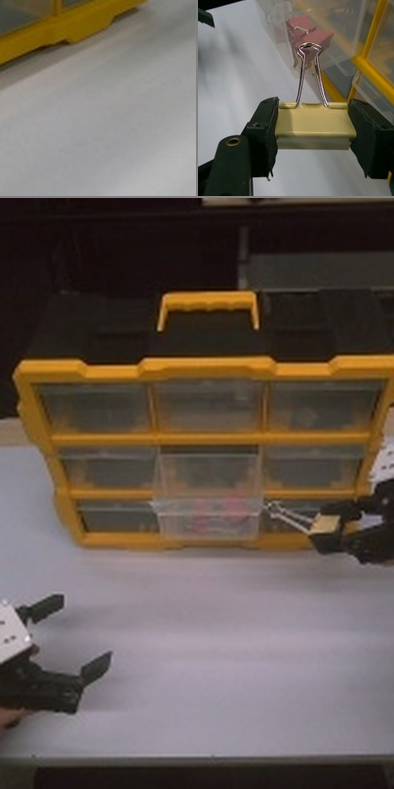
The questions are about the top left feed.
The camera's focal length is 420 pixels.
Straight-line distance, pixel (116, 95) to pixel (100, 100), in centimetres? approximately 1.4 centimetres
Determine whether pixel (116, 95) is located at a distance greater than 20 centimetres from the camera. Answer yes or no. yes
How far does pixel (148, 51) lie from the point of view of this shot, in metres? approximately 0.360 metres
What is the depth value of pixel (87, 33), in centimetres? approximately 37.0 centimetres
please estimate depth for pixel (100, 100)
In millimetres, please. approximately 288 millimetres
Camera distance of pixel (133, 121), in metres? approximately 0.271 metres
